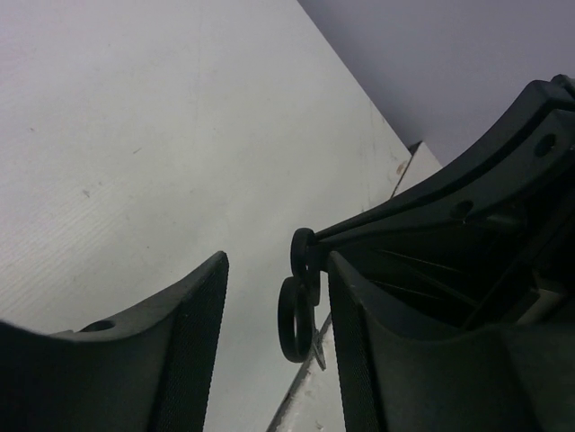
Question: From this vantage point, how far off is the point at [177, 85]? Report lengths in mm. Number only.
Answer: 379

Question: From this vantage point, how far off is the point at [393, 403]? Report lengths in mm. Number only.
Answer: 62

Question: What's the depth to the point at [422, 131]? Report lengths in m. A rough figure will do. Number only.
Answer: 0.64

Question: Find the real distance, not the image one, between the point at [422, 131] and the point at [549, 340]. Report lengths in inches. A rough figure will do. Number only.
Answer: 26

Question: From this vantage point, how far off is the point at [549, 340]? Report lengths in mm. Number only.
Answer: 33

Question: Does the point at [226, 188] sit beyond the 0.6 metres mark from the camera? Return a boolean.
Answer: false

